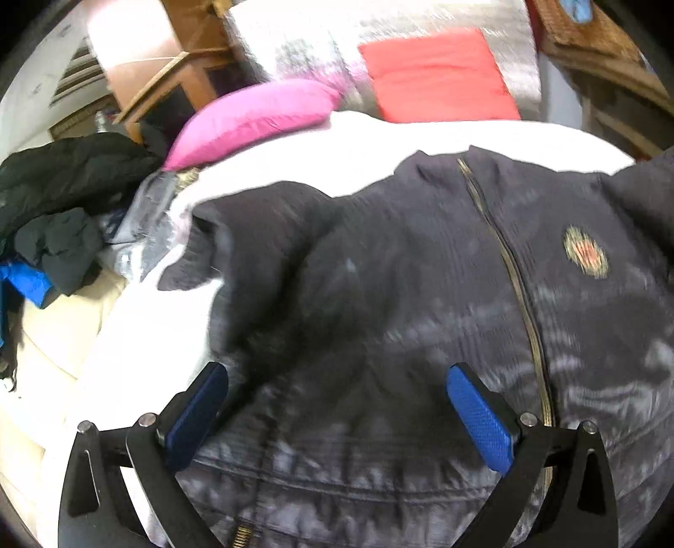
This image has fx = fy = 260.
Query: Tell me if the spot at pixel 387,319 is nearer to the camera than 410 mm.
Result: Yes.
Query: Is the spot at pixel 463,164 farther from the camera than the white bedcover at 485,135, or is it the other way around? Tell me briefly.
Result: The white bedcover at 485,135.
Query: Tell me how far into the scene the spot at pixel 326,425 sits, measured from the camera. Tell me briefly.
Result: Depth: 138 mm.
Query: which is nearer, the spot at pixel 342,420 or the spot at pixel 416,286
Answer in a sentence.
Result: I'd say the spot at pixel 342,420.
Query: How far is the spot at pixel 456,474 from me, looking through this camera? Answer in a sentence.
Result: The depth is 91 mm.
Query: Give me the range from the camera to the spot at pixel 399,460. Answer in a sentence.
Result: It's about 109 mm away.
